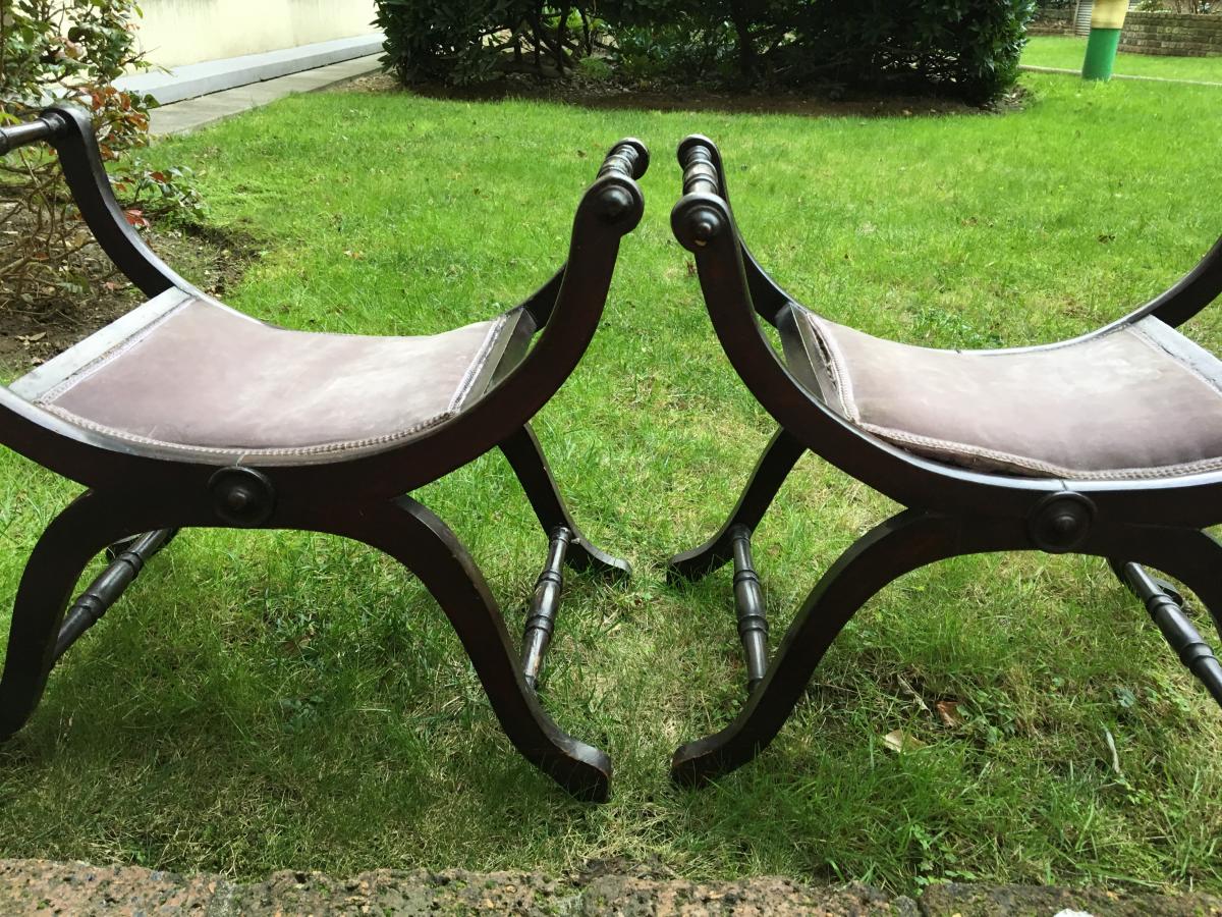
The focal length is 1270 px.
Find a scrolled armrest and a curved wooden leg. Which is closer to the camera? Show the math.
Scrolled armrest: pixel (701, 195), depth ≈ 105.9 cm
Curved wooden leg: pixel (827, 623), depth ≈ 122.9 cm
Compare the depths: 105.9 < 122.9
Closer: scrolled armrest
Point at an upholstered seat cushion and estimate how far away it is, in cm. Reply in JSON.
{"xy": [262, 383], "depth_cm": 130.1}
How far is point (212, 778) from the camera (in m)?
1.346
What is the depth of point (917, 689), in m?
1.508
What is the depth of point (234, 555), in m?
1.682
